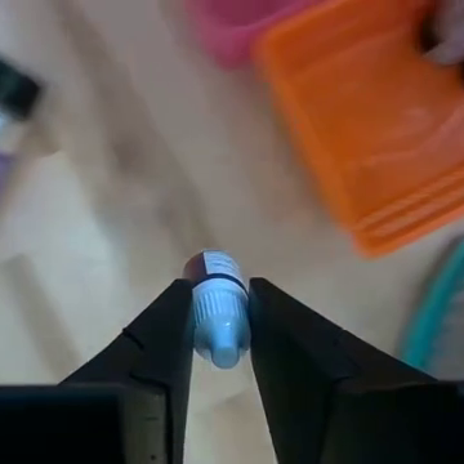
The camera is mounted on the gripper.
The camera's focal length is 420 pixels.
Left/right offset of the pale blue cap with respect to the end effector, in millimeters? 3 left
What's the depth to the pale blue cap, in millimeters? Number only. 99
